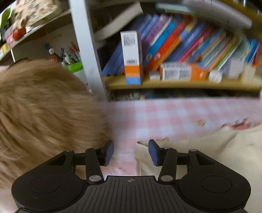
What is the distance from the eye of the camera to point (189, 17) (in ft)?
0.85

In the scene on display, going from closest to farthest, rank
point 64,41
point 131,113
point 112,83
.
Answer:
point 131,113 → point 112,83 → point 64,41

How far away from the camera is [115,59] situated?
0.36 meters

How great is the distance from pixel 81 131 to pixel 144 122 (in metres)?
0.14

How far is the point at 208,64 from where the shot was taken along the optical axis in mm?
339

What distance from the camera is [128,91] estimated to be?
0.38 meters

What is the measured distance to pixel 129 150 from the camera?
0.680 feet

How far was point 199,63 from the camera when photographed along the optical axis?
1.143ft

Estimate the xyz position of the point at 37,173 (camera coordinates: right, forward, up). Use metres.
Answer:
(-0.057, 0.051, -0.036)

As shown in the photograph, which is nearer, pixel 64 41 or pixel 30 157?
pixel 30 157

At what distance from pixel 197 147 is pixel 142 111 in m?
0.15

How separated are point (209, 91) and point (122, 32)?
0.32 meters

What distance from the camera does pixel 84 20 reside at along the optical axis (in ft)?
0.71

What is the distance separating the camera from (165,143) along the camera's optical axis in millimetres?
207

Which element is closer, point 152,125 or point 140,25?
point 152,125

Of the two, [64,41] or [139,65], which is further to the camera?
[64,41]

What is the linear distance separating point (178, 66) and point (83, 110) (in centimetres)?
28.2

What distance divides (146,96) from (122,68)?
4.61 inches

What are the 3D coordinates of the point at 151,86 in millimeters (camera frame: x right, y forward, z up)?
(58, 339, 75)

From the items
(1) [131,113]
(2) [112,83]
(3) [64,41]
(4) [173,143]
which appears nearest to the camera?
(4) [173,143]

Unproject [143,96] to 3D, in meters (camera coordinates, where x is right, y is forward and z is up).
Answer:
(0.037, 0.372, 0.050)

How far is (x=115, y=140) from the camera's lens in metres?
0.23

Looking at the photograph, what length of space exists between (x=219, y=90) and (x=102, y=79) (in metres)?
0.38
